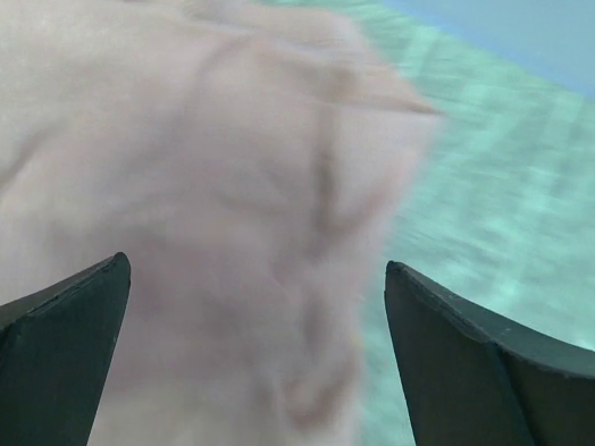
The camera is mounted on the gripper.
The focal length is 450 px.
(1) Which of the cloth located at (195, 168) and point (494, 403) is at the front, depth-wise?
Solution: point (494, 403)
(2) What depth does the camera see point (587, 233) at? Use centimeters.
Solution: 36.6 cm
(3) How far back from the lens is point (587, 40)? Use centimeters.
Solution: 26.3 cm
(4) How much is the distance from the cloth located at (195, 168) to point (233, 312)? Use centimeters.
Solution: 7.4 cm
